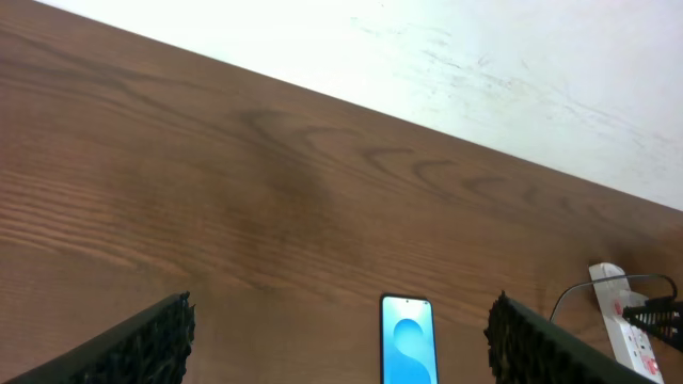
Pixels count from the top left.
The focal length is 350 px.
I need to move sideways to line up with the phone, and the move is 0.083 m to the right.
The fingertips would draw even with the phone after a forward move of 0.269 m.
